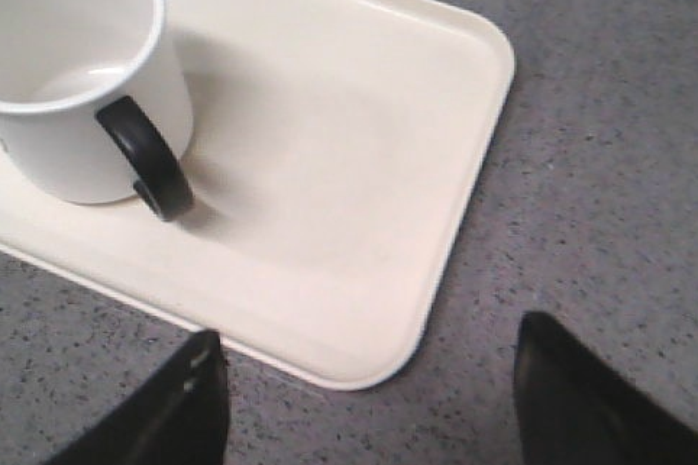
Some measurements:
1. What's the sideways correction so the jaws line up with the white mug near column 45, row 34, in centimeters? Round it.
15 cm left
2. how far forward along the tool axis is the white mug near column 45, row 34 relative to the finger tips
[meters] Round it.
0.23 m
